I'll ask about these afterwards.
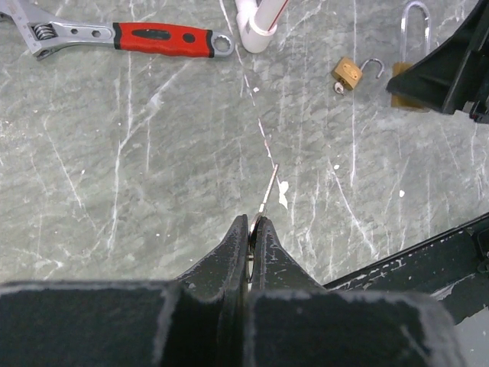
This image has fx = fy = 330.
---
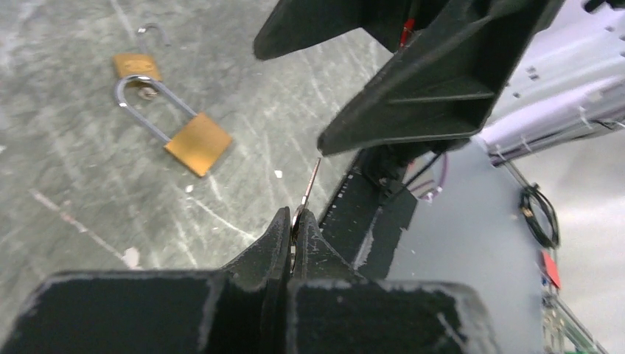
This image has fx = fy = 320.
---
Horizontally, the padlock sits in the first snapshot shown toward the right.
